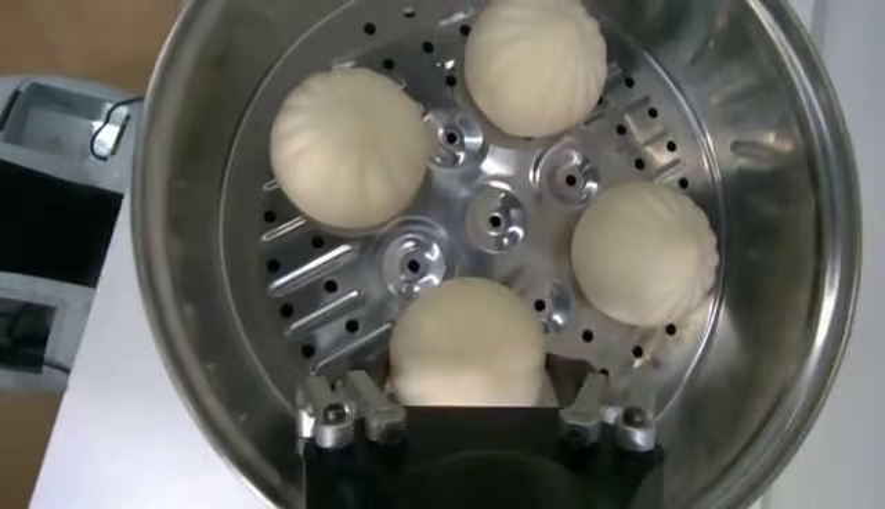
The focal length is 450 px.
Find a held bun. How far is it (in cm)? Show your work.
Position in the image: (466, 340)
Edges: (390, 342), (544, 342)
Span in the image = 544 − 390 = 154 px
True span ≈ 7.9 cm
Distance = focal length × true span / span in the image = 450 × 7.9 / 154 = 23.1 cm
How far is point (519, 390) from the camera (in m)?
0.223
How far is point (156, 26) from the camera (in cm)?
108.6
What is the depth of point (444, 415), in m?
0.157
